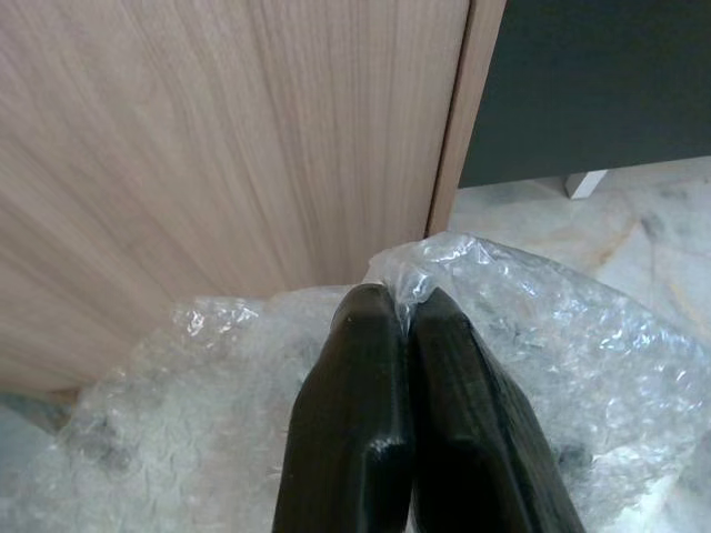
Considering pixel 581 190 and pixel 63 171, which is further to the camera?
pixel 581 190

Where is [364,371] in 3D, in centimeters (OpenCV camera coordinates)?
(0.1, 1.5, 6.2)

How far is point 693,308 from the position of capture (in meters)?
0.811

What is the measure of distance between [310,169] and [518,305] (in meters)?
0.226

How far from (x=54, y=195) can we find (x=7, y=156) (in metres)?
0.038

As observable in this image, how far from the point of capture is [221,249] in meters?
0.374

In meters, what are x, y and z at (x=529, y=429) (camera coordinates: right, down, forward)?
(0.023, 0.023, 0.061)

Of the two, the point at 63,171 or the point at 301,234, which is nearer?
the point at 63,171

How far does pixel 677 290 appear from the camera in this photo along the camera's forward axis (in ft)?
2.709

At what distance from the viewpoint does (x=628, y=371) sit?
0.121 m

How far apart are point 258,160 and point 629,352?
0.239 meters

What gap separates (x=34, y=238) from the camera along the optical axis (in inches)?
12.50

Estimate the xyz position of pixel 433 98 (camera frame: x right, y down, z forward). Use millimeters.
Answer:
(46, -100, 274)

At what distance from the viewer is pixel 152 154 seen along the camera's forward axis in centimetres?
27.0

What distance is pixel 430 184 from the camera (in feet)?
1.155

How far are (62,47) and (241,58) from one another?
0.079 metres

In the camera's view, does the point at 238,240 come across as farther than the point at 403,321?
Yes

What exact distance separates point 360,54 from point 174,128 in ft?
0.371

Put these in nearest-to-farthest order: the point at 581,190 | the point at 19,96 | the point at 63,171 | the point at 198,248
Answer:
the point at 19,96, the point at 63,171, the point at 198,248, the point at 581,190

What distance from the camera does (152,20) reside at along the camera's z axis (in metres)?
0.202

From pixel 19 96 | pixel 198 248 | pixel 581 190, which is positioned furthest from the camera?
pixel 581 190

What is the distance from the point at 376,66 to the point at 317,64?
0.033 meters

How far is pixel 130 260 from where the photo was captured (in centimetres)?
36.3
